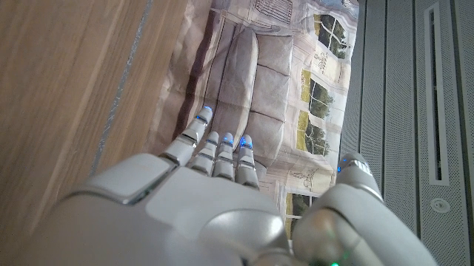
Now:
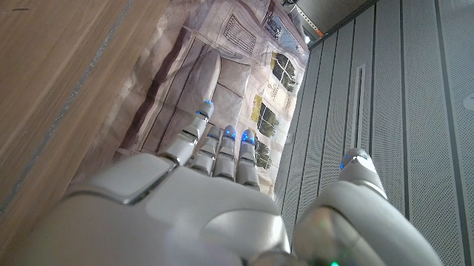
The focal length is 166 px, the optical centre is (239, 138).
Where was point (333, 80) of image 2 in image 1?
[388, 37]
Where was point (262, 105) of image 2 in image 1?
[311, 81]
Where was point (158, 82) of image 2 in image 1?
[195, 76]
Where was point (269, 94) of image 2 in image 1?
[318, 67]
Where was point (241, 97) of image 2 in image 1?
[286, 76]
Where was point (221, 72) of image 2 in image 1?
[260, 51]
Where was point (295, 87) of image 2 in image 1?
[347, 52]
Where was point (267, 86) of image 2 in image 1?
[314, 57]
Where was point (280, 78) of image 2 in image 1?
[328, 45]
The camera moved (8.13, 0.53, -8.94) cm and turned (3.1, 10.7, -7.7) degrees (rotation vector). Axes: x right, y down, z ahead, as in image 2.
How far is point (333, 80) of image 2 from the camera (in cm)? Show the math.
Same point in image 1: (388, 37)
Lens distortion: small, but non-square pixels can throw off triangulation
Depth by eye: about 187.2 cm
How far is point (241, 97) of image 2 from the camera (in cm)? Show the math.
Same point in image 1: (286, 76)
Lens distortion: small
With the camera's turn undone = (286, 76) rotated by (-3.1, -10.7, 7.7) degrees = (260, 93)
Parallax in x = 260 - 241 = 19 px
Pixels from centre = 260 - 239 = 21 px
Depth = (focal length * move right - pixels from centre * move ahead) / parallax = (166 * 8.13 - 21 * (-8.94)) / 19 = (1349.58 - (-187.74)) / 19 = 1537.32 / 19 = 80.9 cm
